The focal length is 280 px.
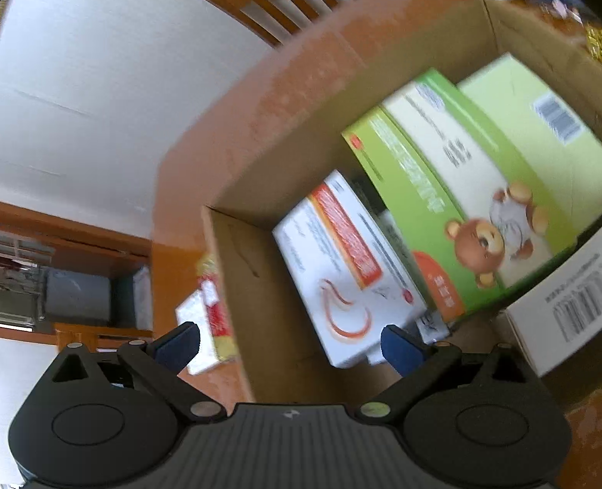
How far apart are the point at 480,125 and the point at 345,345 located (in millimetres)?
178

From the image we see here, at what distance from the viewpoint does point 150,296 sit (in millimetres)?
1951

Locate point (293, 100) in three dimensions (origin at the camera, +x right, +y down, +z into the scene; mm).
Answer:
(-9, -207, 373)

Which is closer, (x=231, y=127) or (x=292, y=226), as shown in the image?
(x=292, y=226)

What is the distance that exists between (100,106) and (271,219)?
3.852 feet

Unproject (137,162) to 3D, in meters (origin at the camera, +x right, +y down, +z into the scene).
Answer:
(-0.845, -0.437, 1.277)

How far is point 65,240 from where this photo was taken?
149.0 centimetres

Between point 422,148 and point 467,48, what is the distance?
0.110m

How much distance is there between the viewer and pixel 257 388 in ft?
0.548

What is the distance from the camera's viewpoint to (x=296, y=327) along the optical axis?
0.228 metres

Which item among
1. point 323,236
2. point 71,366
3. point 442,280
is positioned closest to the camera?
point 71,366

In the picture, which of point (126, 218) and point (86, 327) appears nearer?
point (86, 327)

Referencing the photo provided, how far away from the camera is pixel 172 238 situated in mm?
474

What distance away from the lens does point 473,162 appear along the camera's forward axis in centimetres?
14.4

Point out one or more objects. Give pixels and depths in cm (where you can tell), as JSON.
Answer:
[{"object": "red-orange band", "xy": [352, 239]}, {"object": "bear", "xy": [479, 246], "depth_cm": 13.6}, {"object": "barcode", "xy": [571, 307]}]

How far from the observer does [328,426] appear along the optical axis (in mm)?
49

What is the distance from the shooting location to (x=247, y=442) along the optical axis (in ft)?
0.143

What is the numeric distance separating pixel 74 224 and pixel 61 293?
42.13 inches
